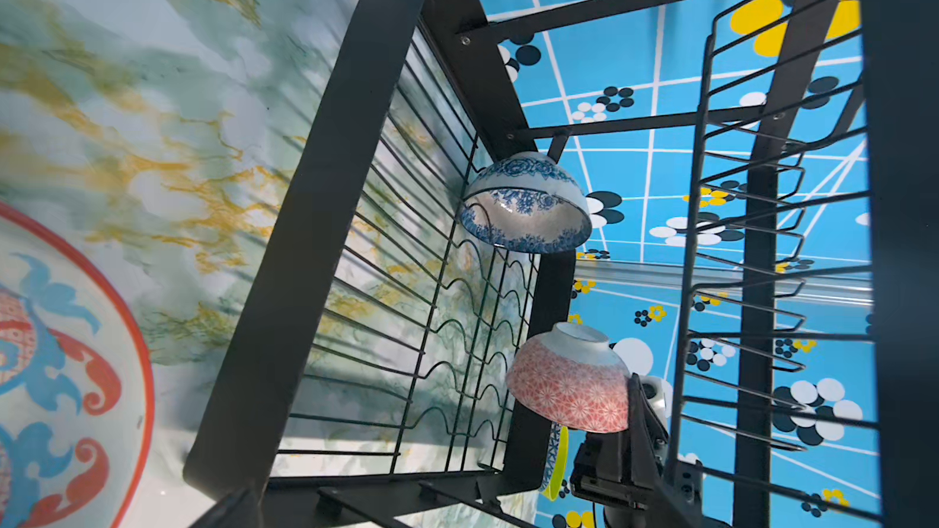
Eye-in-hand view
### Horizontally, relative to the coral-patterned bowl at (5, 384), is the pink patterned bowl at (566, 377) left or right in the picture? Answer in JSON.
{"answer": "right"}

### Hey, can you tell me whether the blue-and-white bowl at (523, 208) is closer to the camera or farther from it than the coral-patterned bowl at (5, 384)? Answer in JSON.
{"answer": "farther"}

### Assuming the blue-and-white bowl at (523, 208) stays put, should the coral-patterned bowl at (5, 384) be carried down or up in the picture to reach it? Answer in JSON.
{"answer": "up"}

